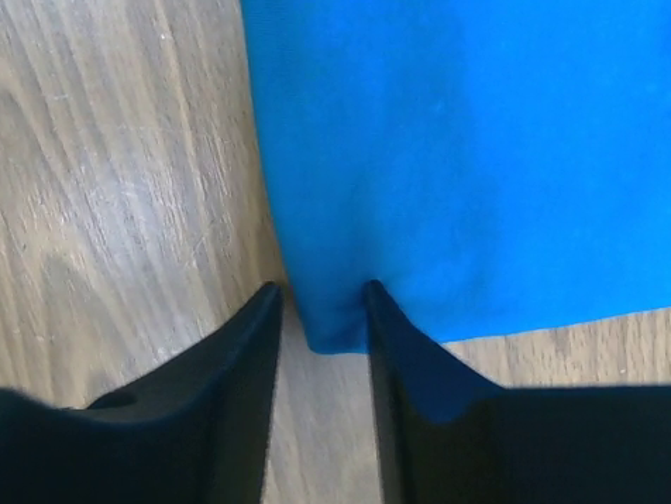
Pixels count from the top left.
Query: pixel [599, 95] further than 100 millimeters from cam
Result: Yes.
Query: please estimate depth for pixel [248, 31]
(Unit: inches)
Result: It's 5.0 inches away.
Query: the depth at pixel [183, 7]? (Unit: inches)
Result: I'd estimate 5.1 inches.
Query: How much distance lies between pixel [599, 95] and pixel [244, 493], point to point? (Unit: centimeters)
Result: They're about 12.4 centimeters apart.
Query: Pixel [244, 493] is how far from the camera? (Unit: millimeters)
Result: 94 millimeters from the camera.
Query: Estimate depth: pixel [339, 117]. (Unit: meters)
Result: Looks like 0.135 meters.
